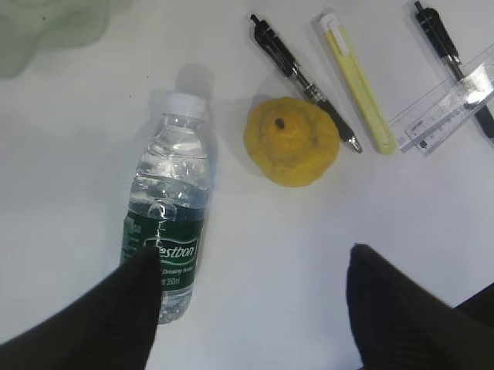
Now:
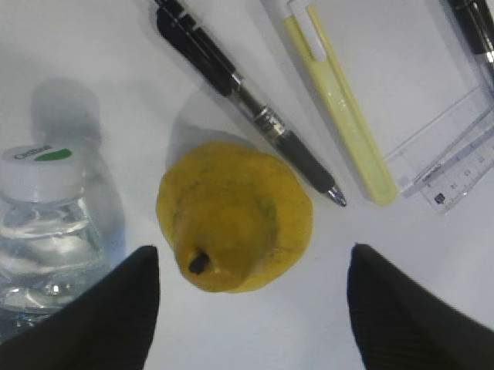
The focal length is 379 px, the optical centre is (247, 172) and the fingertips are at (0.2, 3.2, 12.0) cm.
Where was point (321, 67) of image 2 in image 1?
[346, 60]
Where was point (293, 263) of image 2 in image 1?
[327, 163]
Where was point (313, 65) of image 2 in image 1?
[341, 59]
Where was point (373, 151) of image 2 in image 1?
[379, 115]
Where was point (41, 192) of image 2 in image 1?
[189, 109]
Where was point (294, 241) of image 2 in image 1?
[328, 145]
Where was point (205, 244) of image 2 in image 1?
[282, 118]
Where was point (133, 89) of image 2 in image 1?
[234, 72]
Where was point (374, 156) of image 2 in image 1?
[380, 118]
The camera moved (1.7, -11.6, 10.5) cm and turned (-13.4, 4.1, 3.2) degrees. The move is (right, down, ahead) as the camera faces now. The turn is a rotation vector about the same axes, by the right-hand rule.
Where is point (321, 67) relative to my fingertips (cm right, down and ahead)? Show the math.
Match in image 1: (346, 60)
Lens distortion: small
Without the rotation = (346, 60) rotated by (13.4, -4.1, -3.2) degrees = (317, -48)
Shift in y = -48 - 67 = -115 px
Pixels from centre = -48 - 172 = -220 px
Depth = (focal length * move down - pixels from centre * move ahead) / shift = (379 * (-11.6) - (-220) * 10.5) / (-115) = (-4396.4 - (-2310)) / (-115) = -2086.4 / (-115) = 18.1 cm
Right of the camera = (x - centre x) * depth / focal length = (321 - 247) * 18.1 / 379 = 3.5 cm
Down from the camera = (y - centre y) * depth / focal length = (67 - 172) * 18.1 / 379 = -5.0 cm
Offset = (right, down, depth) - fingertips = (3.5, -5.0, 18.1) - (0.2, 3.2, 12.0) = (3.3, -8.2, 6.1) cm
Is that point where the fingertips would close? no
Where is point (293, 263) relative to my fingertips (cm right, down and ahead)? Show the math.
Match in image 1: (327, 163)
Lens distortion: small
Without the rotation = (327, 163) rotated by (13.4, -4.1, -3.2) degrees = (298, 69)
Shift in y = 69 - 263 = -194 px
Pixels from centre = 69 - 172 = -103 px
Depth = (focal length * move down - pixels from centre * move ahead) / shift = (379 * (-11.6) - (-103) * 10.5) / (-194) = (-4396.4 - (-1081.5)) / (-194) = -3314.9 / (-194) = 17.1 cm
Right of the camera = (x - centre x) * depth / focal length = (293 - 247) * 17.1 / 379 = 2.1 cm
Down from the camera = (y - centre y) * depth / focal length = (263 - 172) * 17.1 / 379 = 4.1 cm
Offset = (right, down, depth) - fingertips = (2.1, 4.1, 17.1) - (0.2, 3.2, 12.0) = (1.9, 0.9, 5.1) cm
Is that point where the fingertips would close? no
